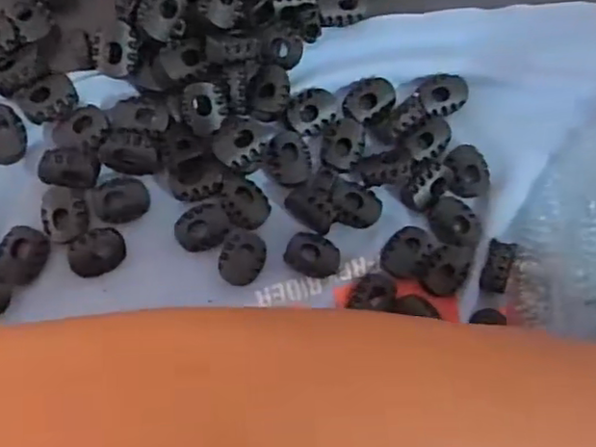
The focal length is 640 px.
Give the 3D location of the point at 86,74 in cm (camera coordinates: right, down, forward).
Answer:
(-8.5, -5.9, 26.1)

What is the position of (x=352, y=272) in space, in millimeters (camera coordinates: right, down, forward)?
(22, 20, 260)

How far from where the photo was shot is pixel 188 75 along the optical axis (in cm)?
25.4

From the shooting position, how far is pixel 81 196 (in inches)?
9.89

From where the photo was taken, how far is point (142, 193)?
257mm

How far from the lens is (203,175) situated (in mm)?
257

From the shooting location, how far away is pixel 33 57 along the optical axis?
254 mm

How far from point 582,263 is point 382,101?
107 mm

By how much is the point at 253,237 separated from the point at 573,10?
180mm

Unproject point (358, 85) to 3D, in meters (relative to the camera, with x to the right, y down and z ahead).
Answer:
(0.026, -0.058, 0.271)

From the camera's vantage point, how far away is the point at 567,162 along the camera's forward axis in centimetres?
27.5

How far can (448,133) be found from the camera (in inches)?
10.64

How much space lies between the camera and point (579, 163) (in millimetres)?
273

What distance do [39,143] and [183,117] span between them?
0.189ft

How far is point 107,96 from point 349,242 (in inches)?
4.51

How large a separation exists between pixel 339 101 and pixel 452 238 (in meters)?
0.074

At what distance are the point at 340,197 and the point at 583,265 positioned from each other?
10.5 centimetres

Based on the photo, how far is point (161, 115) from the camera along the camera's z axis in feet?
0.850
